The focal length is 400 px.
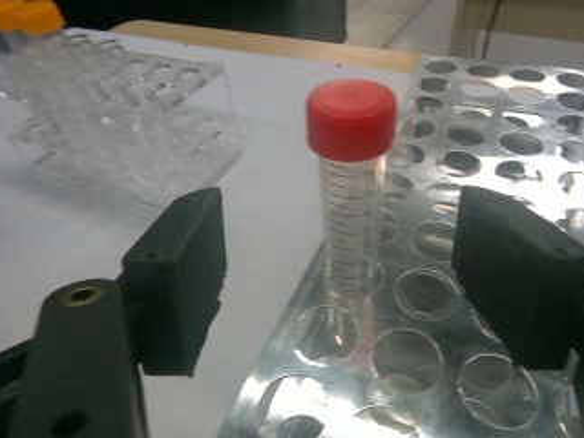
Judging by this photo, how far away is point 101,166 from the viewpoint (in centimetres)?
28.1

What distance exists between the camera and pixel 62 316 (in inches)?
2.56

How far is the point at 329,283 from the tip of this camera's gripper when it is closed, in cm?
2.2

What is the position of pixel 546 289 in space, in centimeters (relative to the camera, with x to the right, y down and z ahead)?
(4.6, 1.3, 6.9)

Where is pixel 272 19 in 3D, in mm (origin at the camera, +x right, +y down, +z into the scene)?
(-69, -737, 1462)

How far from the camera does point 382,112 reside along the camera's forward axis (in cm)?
8.5

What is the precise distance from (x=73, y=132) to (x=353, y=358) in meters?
0.24

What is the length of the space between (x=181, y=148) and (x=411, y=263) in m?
0.18

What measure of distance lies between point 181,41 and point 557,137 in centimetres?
51.0

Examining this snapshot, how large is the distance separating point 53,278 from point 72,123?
0.323 ft

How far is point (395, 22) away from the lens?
7.878 ft

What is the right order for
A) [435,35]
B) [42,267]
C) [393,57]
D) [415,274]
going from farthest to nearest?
1. [435,35]
2. [393,57]
3. [42,267]
4. [415,274]

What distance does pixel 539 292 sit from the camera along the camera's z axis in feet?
0.23

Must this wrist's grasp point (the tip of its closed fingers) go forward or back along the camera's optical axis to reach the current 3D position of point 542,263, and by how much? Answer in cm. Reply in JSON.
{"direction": "back", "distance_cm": 4.3}

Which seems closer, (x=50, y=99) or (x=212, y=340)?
(x=212, y=340)

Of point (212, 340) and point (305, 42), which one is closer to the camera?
point (212, 340)

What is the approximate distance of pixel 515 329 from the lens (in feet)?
0.25

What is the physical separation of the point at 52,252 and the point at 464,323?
0.809 ft

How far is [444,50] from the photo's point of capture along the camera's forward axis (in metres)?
2.06

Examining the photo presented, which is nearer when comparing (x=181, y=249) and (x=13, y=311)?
(x=181, y=249)

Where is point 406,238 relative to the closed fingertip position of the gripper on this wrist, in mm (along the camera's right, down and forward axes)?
(26, 0, 26)

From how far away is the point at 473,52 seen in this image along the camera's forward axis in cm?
140.2

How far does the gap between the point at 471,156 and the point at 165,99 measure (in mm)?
171

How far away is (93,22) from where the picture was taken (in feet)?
3.40

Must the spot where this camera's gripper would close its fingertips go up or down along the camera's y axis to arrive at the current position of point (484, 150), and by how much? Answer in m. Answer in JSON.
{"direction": "up", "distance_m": 0.037}

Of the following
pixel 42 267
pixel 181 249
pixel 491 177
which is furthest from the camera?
pixel 42 267

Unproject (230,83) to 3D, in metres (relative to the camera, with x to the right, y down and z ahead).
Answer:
(-0.061, -0.138, 0.404)
